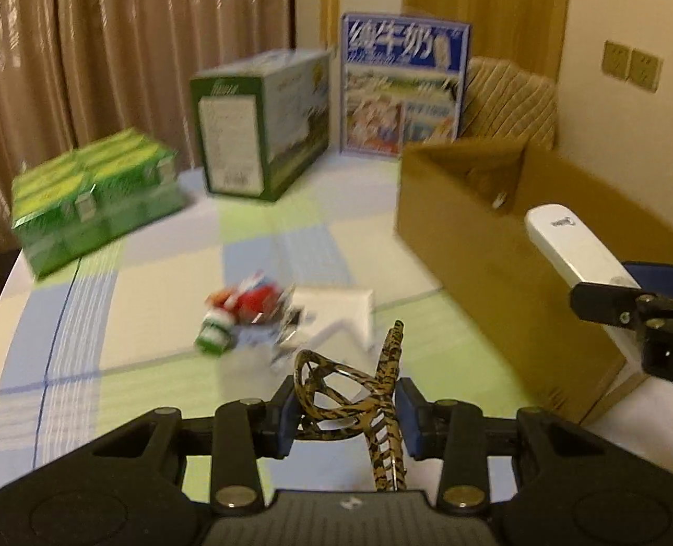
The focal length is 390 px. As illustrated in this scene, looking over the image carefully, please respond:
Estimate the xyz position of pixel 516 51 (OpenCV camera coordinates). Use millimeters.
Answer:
(426, -545, 764)

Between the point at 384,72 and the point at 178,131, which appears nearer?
the point at 384,72

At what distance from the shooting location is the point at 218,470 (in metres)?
0.068

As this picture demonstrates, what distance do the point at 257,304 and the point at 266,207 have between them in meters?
0.249

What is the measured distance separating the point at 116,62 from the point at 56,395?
50.38 inches

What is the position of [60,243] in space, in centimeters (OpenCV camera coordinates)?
(-38.2, -4.6, 44.1)

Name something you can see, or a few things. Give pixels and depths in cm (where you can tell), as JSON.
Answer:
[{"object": "leopard-print hair clip", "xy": [361, 401]}, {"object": "table", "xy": [153, 325], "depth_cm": 38.5}, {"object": "cardboard box", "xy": [492, 252], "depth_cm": 32.4}]

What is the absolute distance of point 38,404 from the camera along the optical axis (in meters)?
0.292

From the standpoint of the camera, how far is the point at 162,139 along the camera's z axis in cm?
134.5

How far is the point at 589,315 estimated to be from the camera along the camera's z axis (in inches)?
5.70

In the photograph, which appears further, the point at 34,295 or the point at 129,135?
the point at 129,135

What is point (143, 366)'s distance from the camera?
34.1cm

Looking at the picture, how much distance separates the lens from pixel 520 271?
0.959ft

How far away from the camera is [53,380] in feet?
1.042

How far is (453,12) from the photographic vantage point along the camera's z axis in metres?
0.664

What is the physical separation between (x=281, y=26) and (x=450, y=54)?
0.976 meters

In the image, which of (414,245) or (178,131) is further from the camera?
(178,131)

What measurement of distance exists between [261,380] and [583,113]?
100.7cm
